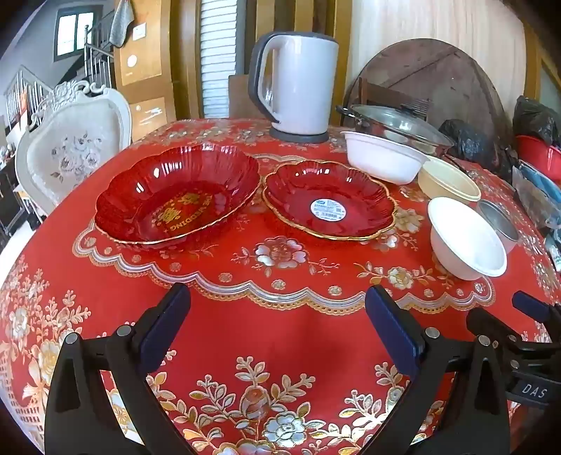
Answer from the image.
What's the distance from my viewpoint to point x=209, y=275 in centimetres? Just the number. -> 18.3
Camera distance of point x=316, y=389 in centimetres? Just the number. -> 11.6
Camera distance of point x=279, y=111 in centimetres? Just the number. -> 40.2
Find which of point x=281, y=126 and point x=304, y=373 lies farther from the camera. -> point x=281, y=126
